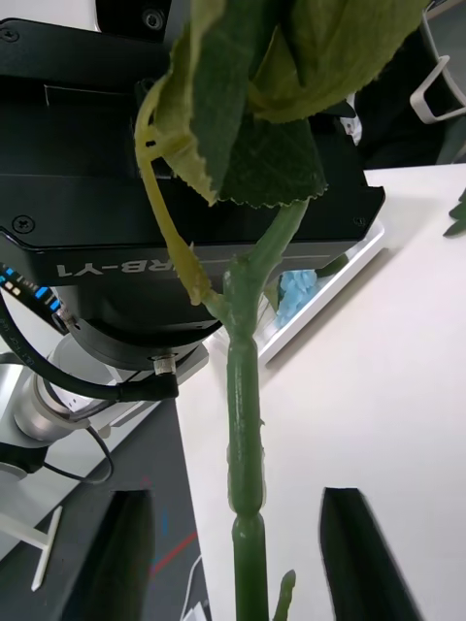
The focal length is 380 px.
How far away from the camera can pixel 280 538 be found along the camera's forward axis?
0.436 metres

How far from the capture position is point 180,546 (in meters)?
1.652

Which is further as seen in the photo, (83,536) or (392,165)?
(83,536)

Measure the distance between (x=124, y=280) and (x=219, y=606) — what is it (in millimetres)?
481

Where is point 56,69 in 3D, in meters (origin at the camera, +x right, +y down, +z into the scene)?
(-0.045, -0.063, 0.098)

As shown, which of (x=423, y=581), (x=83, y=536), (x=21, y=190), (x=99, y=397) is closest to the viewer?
(x=21, y=190)

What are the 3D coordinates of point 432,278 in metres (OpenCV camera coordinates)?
(0.288, -0.046, 0.534)

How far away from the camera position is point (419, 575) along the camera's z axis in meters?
0.314

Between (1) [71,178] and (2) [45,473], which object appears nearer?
(1) [71,178]

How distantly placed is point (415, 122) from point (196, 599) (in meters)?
1.900

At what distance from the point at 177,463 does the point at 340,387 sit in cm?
179.3

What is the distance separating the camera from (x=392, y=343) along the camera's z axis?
20.07 inches

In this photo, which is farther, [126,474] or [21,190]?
[126,474]

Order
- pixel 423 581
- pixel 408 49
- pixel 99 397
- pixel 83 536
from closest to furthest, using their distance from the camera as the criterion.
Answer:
pixel 99 397 → pixel 423 581 → pixel 408 49 → pixel 83 536

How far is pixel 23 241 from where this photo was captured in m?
0.081

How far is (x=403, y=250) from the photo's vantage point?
0.626 m

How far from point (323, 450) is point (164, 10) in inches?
18.20

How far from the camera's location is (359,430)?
455 mm

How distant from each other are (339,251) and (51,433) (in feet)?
1.146

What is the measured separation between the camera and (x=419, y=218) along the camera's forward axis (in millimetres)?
653

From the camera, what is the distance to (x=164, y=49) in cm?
11.1

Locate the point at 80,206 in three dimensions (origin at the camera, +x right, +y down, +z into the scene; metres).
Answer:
(-0.034, -0.024, 0.087)

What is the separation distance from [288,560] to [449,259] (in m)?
0.441
